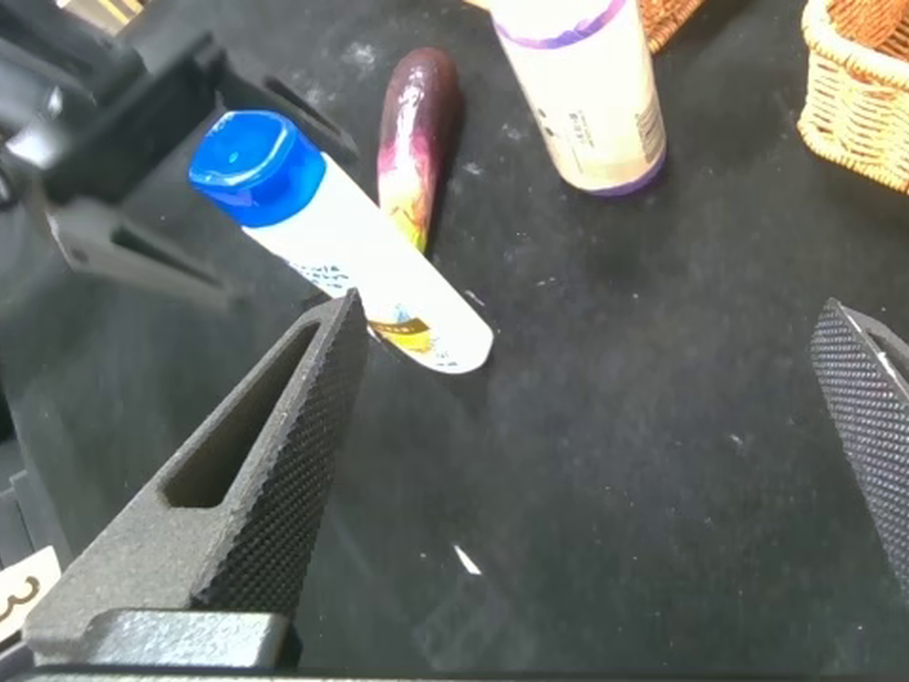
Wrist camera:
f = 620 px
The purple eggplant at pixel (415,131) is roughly 45 millimeters across.
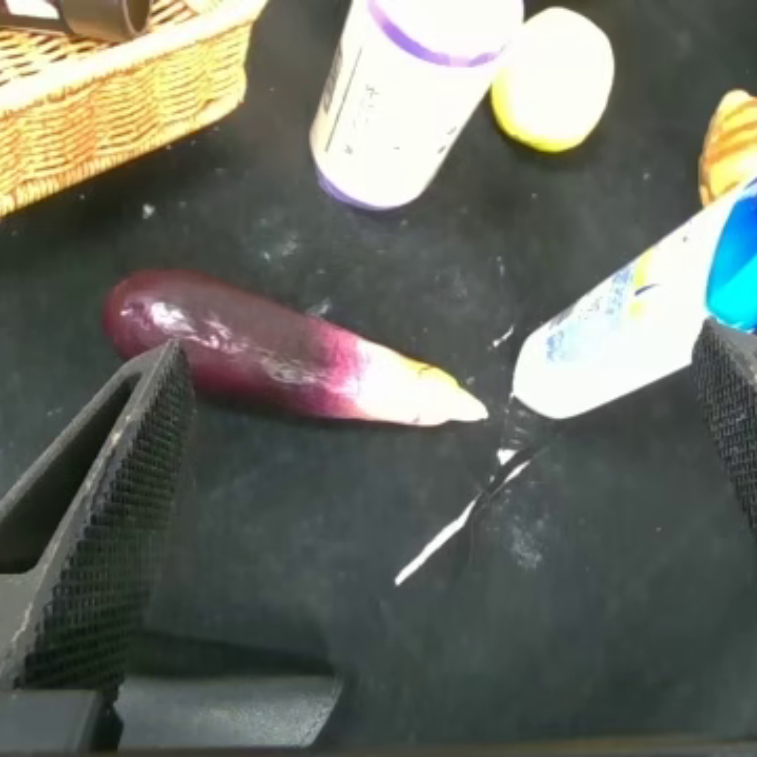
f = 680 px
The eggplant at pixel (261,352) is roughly 40 millimeters across.
